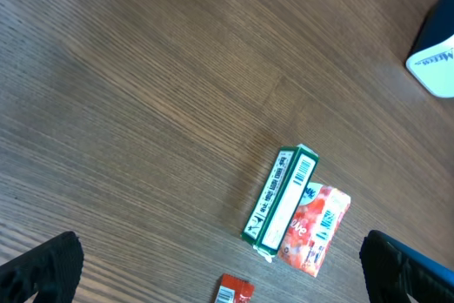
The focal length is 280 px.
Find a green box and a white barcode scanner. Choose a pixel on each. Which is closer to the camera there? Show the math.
Green box: pixel (263, 232), depth ≈ 23.6 cm
White barcode scanner: pixel (453, 63), depth ≈ 30.7 cm
Compare the depths: 23.6 < 30.7
Closer to the camera: green box
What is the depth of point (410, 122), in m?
0.35
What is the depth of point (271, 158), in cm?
27.4
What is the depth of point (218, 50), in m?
0.25
